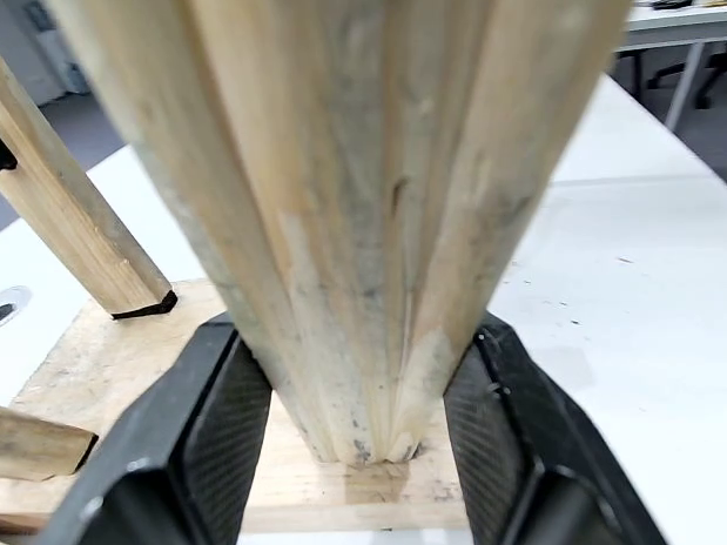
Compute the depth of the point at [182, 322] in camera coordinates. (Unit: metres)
0.197 m
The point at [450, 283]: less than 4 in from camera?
yes
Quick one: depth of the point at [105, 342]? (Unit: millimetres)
201 mm
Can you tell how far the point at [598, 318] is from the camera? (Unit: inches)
7.2 in
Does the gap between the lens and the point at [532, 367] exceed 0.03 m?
yes
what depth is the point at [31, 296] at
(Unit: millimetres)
263 mm
